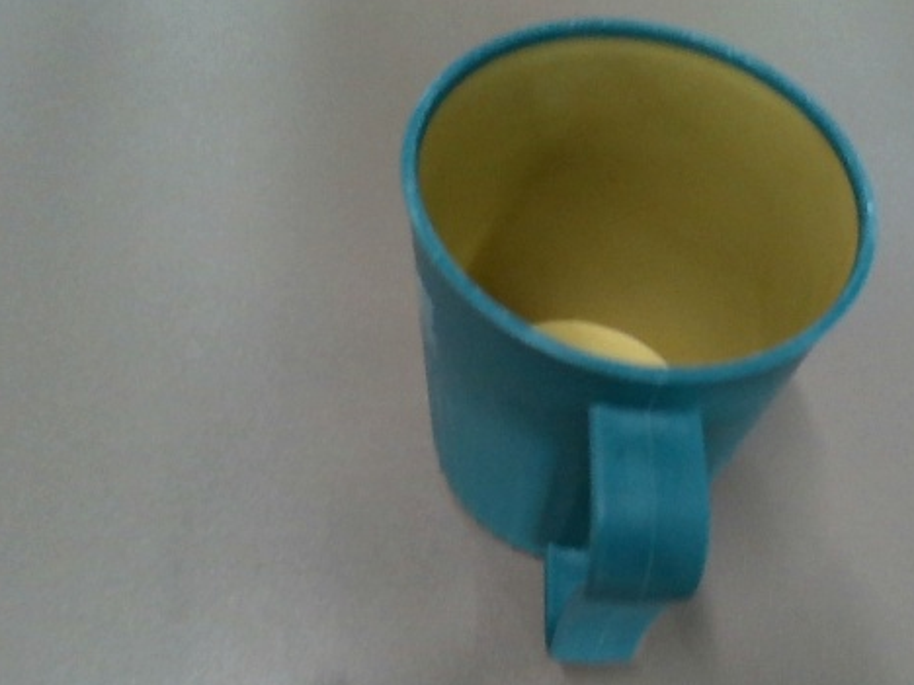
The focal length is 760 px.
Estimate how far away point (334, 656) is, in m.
0.171
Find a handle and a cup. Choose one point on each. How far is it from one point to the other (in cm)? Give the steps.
Handle: pixel (641, 561), depth ≈ 11.2 cm
Cup: pixel (641, 213), depth ≈ 17.9 cm
Offset in the image plane ≈ 7.1 cm
Depth offset = 17.9 − 11.2 = 6.7 cm
Distance = √(offset in the image plane² + depth offset²) = √(7.1² + 6.7²) = 9.8 cm
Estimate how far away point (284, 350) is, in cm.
20.8
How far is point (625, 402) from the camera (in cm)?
11.4
